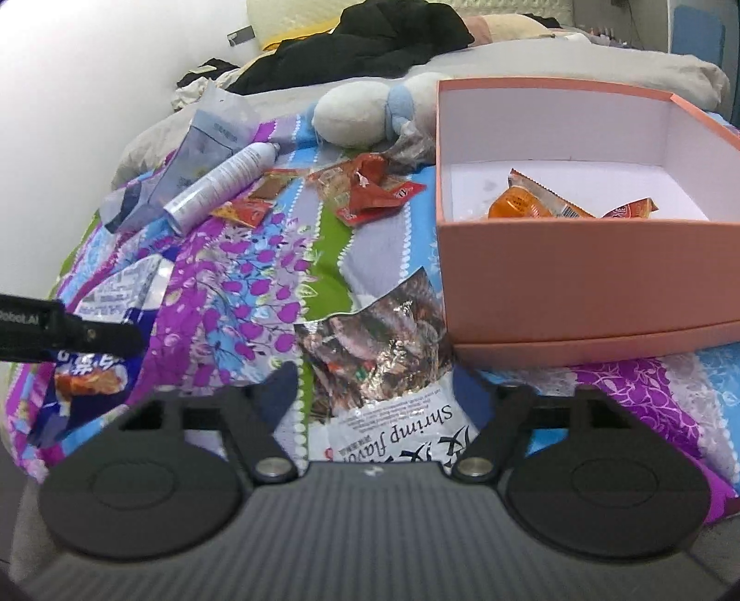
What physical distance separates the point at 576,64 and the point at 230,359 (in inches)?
33.10

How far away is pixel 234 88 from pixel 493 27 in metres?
0.873

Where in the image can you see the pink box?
[588,273]

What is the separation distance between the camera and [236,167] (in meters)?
0.488

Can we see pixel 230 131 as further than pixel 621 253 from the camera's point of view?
Yes

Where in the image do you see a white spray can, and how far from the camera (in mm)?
(217, 184), 466 mm

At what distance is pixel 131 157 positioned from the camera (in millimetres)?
712

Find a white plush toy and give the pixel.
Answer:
(365, 110)

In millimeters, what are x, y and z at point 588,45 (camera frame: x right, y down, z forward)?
(631, -713, 678)

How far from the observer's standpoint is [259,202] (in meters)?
0.448

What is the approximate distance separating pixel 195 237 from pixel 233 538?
44.4 centimetres

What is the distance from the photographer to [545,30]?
2.769 feet

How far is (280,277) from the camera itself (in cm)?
33.9

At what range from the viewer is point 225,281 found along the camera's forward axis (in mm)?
345

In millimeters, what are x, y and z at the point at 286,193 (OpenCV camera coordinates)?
(-125, -131, 462)

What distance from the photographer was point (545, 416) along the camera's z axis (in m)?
0.077

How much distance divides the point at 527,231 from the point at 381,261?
0.636ft

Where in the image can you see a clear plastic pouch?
[203,143]

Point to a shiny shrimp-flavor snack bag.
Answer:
(383,361)

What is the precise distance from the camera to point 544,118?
354mm

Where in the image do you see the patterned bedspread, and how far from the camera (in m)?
[259,277], 0.348 m

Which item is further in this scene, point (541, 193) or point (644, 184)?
point (644, 184)

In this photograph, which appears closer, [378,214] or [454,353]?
[454,353]
